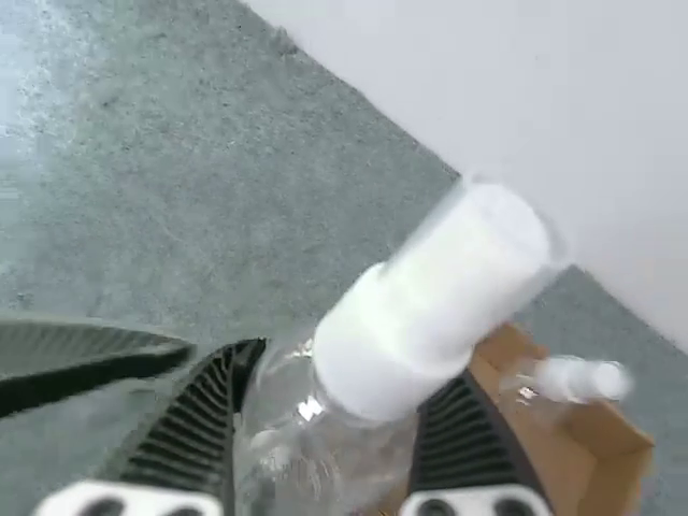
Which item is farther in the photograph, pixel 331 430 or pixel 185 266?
pixel 185 266

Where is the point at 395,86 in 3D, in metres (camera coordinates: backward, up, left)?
(-0.487, 0.173, -0.041)

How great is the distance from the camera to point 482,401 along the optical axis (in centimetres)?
9.8

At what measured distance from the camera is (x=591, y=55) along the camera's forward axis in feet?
1.182

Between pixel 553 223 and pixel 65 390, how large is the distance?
1.400 ft

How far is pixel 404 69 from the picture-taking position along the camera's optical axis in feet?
1.536

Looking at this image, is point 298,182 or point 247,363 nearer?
point 247,363

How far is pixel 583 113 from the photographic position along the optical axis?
1.270ft

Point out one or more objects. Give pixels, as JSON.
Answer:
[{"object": "clear bottle", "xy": [291, 453]}]

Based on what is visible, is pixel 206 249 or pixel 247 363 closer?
pixel 247 363

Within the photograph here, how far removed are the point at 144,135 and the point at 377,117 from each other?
0.738 feet

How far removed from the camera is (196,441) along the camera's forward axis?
84 mm

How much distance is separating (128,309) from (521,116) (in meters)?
0.348

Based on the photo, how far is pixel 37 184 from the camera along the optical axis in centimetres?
36.1

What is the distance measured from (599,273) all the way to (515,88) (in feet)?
0.620

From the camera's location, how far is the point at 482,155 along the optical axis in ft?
1.532

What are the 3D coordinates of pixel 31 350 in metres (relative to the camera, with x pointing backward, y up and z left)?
(-0.130, -0.025, 0.086)

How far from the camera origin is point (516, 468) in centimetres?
8.0
